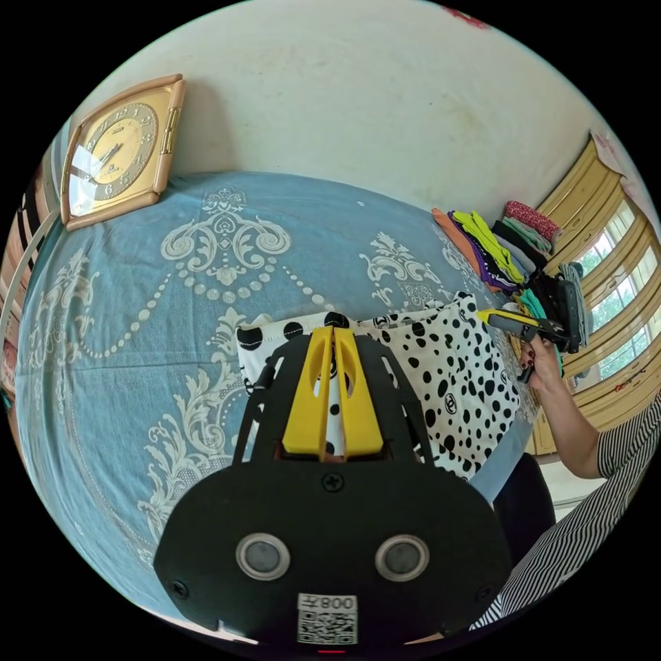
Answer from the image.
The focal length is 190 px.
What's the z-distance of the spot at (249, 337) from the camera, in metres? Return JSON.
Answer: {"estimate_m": 0.230}
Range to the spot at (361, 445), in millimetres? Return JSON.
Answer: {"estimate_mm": 63}
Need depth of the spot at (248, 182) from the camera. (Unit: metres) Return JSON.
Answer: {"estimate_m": 0.485}
